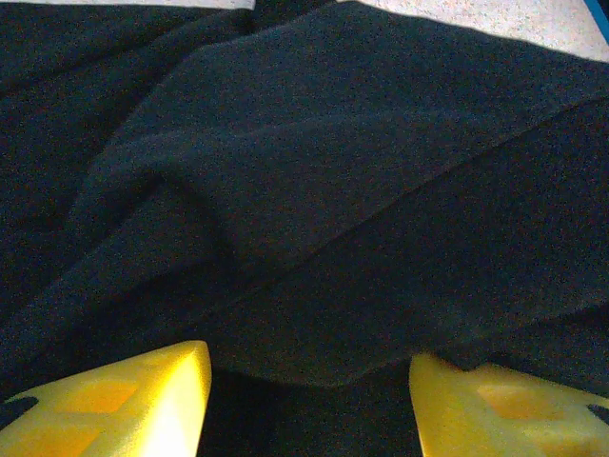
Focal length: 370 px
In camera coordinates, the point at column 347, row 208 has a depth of 0.076 metres.
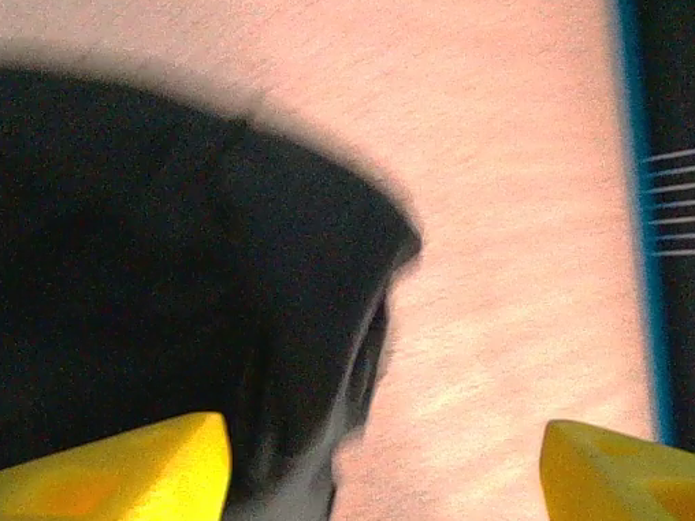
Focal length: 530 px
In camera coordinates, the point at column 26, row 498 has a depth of 0.068 metres.
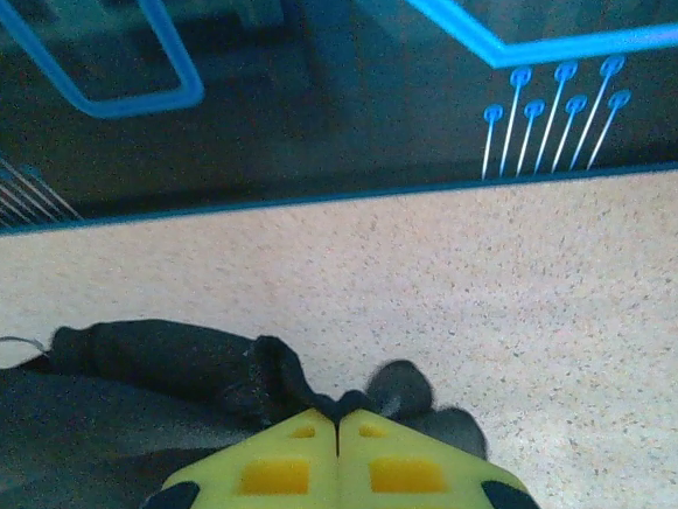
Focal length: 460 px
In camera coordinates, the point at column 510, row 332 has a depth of 0.415 metres.
